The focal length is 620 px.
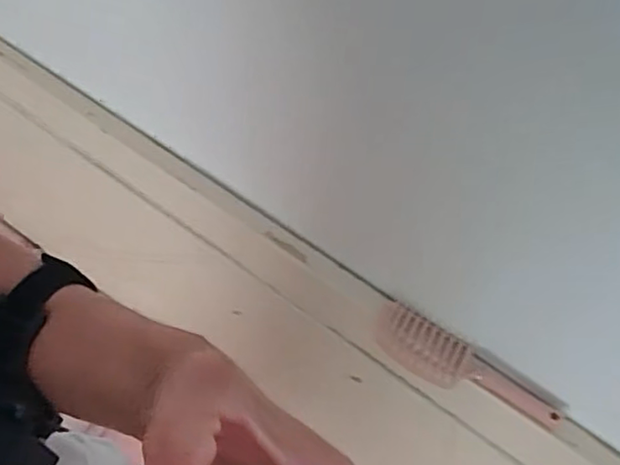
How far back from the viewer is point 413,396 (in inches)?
33.66

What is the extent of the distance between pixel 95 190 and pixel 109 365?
79.1cm

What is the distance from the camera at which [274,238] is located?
893 millimetres

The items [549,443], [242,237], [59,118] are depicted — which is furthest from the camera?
[59,118]

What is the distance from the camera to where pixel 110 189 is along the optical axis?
100.4 cm

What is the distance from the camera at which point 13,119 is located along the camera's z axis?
1044mm

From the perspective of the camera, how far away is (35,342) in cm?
28.8

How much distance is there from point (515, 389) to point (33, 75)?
0.884m

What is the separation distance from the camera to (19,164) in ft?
3.413

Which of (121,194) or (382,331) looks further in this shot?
(121,194)

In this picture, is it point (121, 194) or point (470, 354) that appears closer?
point (470, 354)

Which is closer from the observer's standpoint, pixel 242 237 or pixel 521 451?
pixel 521 451

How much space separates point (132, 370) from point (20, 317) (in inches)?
2.77

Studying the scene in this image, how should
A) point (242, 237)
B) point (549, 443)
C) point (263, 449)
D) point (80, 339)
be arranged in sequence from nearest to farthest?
point (263, 449)
point (80, 339)
point (549, 443)
point (242, 237)

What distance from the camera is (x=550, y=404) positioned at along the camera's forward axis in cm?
80.5

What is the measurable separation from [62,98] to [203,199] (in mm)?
301

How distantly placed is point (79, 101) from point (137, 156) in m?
0.138

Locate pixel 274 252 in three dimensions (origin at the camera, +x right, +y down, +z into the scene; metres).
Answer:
(-0.051, 0.028, 0.889)

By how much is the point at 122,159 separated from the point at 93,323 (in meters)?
0.718

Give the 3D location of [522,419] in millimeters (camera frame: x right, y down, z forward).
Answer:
(265, 234, 803)

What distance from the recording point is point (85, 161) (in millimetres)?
1010

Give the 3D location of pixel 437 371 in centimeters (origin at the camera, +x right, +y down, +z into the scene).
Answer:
(16.4, 18.0, 82.2)

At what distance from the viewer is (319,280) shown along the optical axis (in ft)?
2.855
